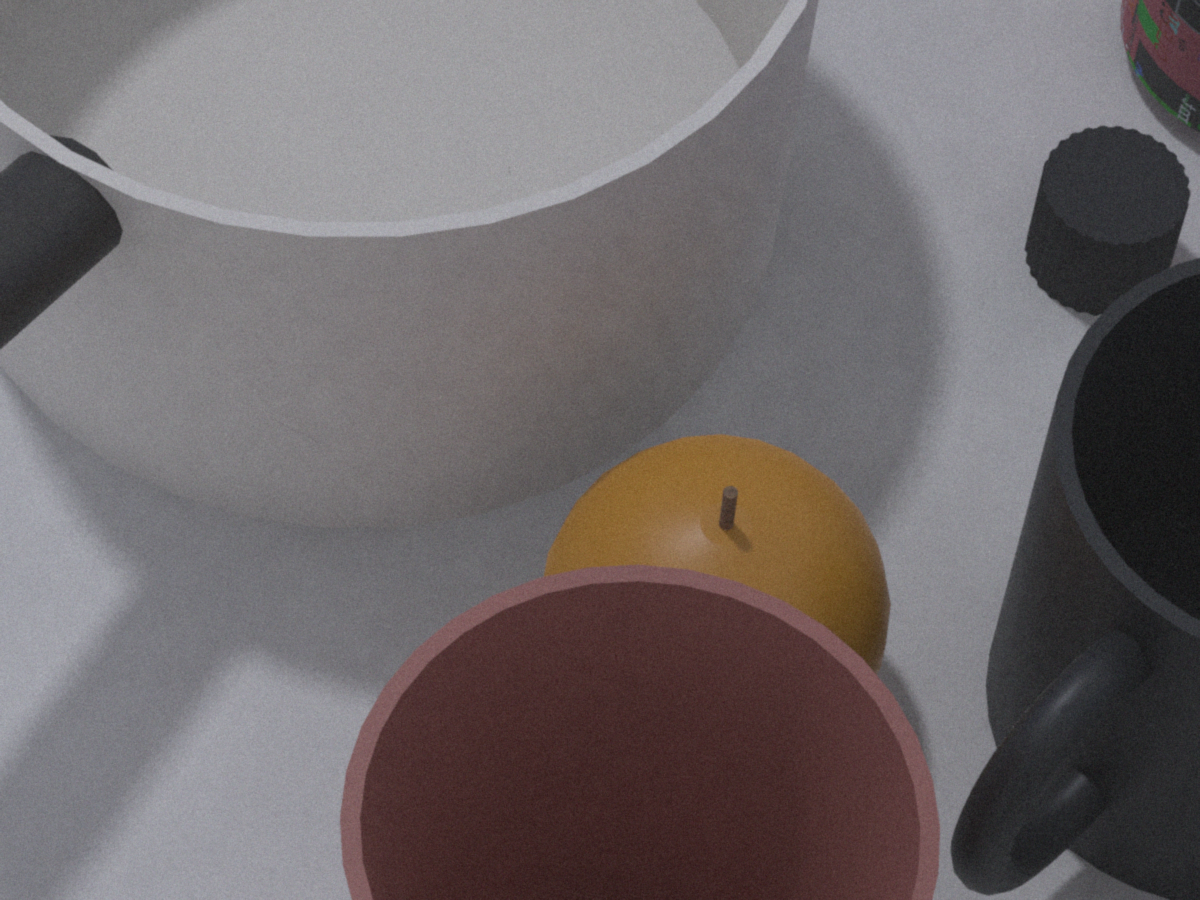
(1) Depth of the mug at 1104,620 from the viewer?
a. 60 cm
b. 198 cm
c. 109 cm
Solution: a. 60 cm
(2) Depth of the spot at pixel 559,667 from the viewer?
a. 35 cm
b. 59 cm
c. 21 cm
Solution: b. 59 cm
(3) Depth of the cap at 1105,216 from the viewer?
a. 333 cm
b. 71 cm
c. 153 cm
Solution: b. 71 cm
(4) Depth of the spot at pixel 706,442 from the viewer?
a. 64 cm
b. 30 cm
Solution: a. 64 cm
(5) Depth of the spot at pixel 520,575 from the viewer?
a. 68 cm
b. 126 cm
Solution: a. 68 cm
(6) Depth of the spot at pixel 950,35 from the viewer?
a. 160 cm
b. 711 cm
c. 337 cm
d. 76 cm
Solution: d. 76 cm
